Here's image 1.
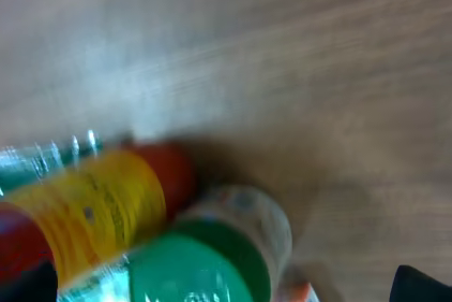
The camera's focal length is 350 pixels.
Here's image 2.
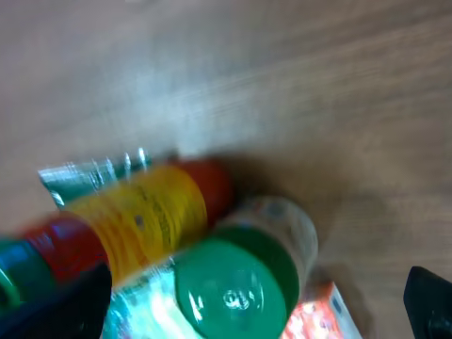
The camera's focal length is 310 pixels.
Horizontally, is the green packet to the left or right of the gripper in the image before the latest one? left
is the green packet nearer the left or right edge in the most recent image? left
